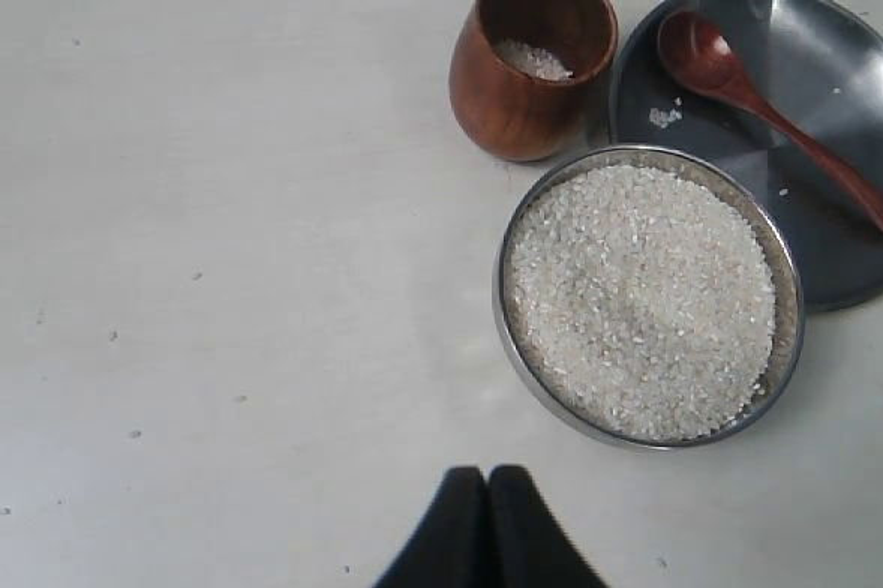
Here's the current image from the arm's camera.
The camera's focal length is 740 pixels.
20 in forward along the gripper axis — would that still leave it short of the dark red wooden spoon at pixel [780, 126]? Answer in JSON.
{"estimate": false}
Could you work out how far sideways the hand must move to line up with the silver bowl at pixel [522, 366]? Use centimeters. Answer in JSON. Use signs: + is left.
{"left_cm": -1.6}
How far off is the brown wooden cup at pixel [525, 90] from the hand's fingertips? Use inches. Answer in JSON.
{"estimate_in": 9.8}
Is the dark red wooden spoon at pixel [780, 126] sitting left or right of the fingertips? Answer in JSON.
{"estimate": "right"}
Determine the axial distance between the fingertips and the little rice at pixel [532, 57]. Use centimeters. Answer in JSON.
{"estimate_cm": 30.7}
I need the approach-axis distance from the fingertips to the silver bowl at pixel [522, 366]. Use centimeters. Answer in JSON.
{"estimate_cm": 17.2}
